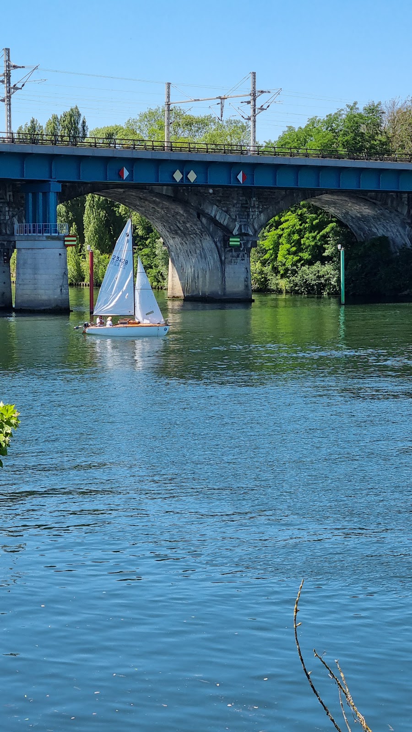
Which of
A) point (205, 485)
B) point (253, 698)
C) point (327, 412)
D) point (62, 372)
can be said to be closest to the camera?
point (253, 698)

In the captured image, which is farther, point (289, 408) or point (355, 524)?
point (289, 408)

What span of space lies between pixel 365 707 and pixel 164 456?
584 inches

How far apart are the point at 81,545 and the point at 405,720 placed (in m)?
8.07

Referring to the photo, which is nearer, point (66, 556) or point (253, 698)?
point (253, 698)

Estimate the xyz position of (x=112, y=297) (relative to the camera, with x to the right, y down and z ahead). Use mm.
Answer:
(-5701, -4216, 60906)

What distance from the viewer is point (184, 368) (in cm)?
4431

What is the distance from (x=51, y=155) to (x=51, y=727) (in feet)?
235

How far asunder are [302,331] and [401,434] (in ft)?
112

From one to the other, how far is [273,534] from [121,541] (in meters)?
2.82

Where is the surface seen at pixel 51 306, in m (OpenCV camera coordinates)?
(-12.17, -4.68, 78.62)

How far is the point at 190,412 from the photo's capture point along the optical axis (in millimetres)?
32562

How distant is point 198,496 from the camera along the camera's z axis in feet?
70.1

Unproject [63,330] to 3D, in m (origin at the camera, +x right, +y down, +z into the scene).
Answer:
(-9.10, -2.26, 63.53)

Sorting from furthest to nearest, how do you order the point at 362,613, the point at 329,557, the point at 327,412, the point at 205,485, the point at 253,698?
1. the point at 327,412
2. the point at 205,485
3. the point at 329,557
4. the point at 362,613
5. the point at 253,698

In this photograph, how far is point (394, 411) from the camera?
32281mm

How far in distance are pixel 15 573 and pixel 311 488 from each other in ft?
26.6

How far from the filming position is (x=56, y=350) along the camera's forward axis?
51.6m

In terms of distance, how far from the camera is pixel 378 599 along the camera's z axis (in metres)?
14.9

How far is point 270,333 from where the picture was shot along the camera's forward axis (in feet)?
199

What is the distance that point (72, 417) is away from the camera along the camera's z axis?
3159 centimetres

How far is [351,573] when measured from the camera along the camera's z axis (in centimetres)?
1609
